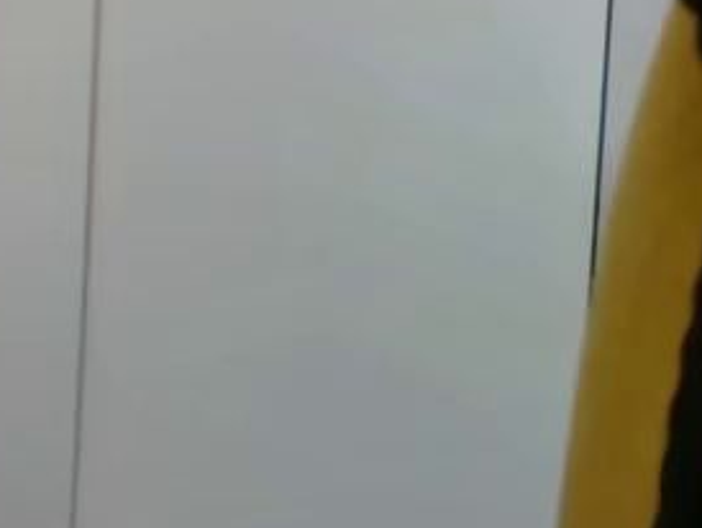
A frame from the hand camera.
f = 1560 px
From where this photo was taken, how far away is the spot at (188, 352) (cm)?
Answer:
54.5 centimeters.
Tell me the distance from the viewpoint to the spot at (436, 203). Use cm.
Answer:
67.0 centimeters.
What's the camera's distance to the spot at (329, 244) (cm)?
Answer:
61.0 centimeters.
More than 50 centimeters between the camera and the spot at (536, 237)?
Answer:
Yes.
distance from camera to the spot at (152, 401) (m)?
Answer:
0.531 meters.
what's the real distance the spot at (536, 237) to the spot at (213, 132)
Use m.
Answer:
0.227 meters.
